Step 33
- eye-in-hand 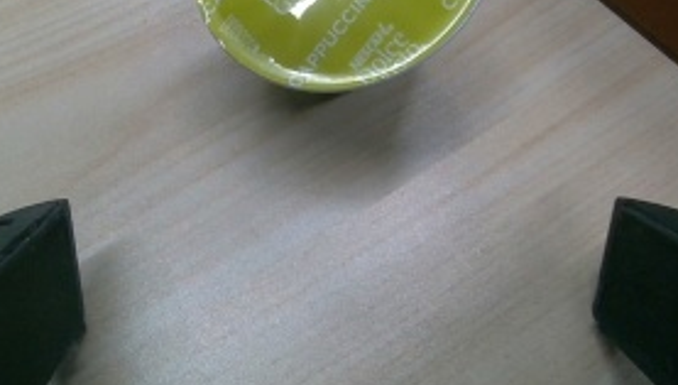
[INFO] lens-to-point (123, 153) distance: 11.1 cm.
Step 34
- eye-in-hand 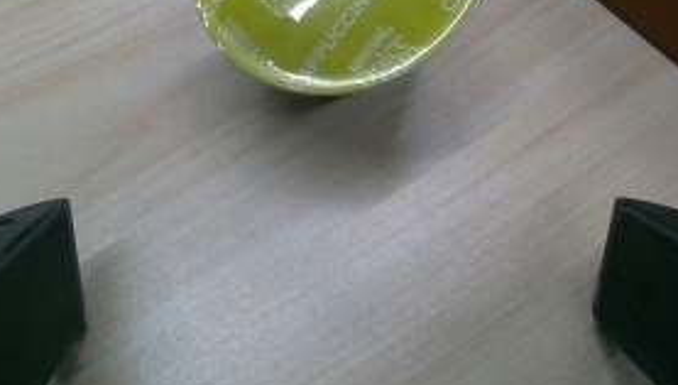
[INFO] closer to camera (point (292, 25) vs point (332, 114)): Point (292, 25).
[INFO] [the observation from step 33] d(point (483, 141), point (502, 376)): 5.0 cm.
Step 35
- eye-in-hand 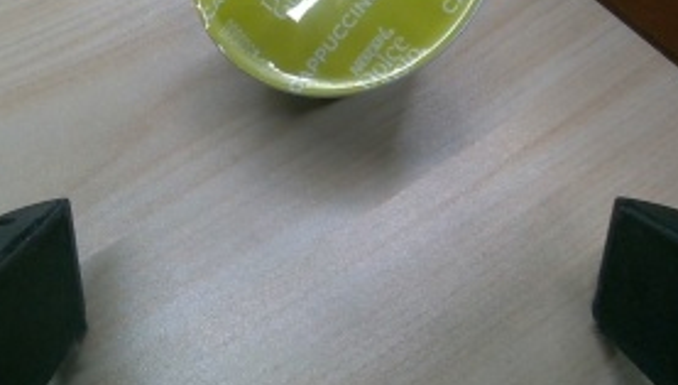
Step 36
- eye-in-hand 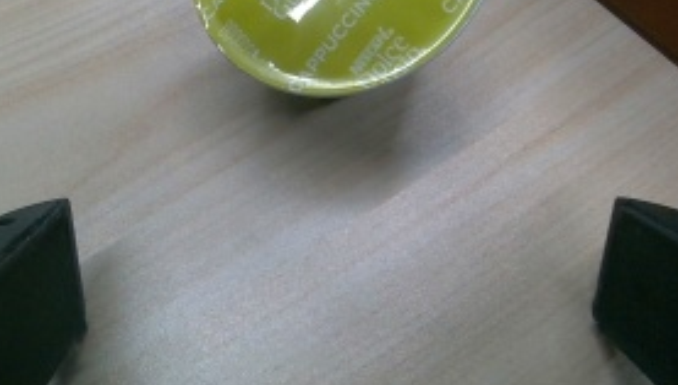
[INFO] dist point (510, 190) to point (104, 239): 8.5 cm.
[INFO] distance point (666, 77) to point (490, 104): 4.4 cm.
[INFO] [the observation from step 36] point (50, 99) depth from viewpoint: 11.4 cm.
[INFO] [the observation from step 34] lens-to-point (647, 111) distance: 12.9 cm.
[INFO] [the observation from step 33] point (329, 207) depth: 11.0 cm.
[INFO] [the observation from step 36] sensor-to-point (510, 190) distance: 11.7 cm.
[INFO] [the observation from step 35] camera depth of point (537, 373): 10.1 cm.
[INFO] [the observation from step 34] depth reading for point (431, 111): 12.3 cm.
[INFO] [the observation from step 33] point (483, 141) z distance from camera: 12.1 cm.
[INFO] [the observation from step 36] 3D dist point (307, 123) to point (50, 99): 5.9 cm.
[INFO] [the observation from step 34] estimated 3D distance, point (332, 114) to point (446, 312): 4.9 cm.
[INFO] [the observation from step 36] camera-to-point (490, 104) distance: 12.6 cm.
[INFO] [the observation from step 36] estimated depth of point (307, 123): 11.8 cm.
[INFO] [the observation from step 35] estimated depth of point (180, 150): 11.2 cm.
